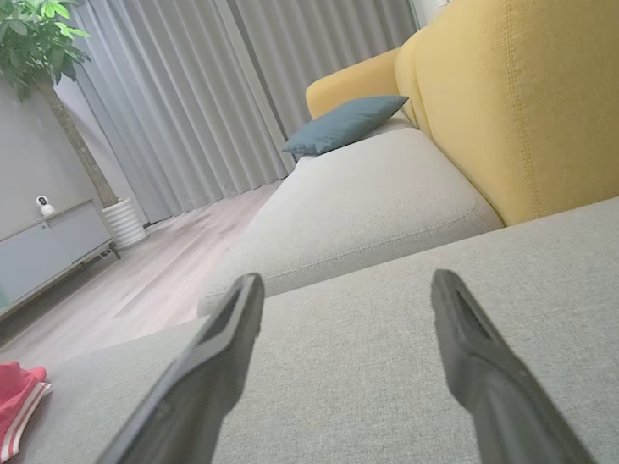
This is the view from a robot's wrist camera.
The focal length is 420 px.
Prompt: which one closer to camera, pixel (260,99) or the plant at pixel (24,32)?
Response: the plant at pixel (24,32)

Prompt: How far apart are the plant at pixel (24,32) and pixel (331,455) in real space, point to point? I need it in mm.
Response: about 3666 millimeters

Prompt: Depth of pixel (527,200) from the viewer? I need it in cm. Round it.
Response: about 58 centimeters

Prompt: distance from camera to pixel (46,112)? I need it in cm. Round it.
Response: about 353 centimeters

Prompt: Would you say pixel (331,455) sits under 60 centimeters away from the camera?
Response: yes

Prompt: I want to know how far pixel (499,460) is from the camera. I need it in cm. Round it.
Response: about 6 centimeters

